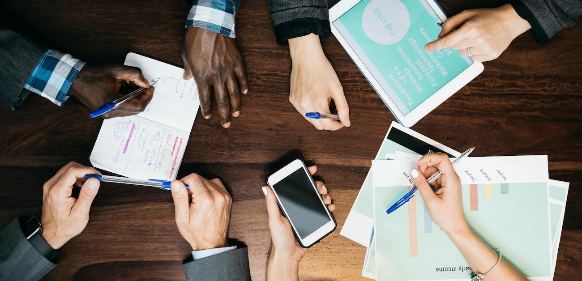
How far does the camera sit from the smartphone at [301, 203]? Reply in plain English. In this image, the depth of the smartphone at [301, 203] is roughly 61.8 cm.
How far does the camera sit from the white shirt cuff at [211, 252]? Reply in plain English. In this image, the depth of the white shirt cuff at [211, 252] is roughly 60.4 cm.
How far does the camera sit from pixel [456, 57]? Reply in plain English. In this image, the depth of pixel [456, 57] is roughly 60.8 cm.
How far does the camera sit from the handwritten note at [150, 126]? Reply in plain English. In this image, the depth of the handwritten note at [150, 126] is roughly 62.1 cm.
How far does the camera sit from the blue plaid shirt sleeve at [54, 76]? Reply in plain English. In this image, the depth of the blue plaid shirt sleeve at [54, 76] is roughly 58.9 cm.
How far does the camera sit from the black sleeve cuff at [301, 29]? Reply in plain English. In this image, the depth of the black sleeve cuff at [301, 29] is roughly 58.0 cm.
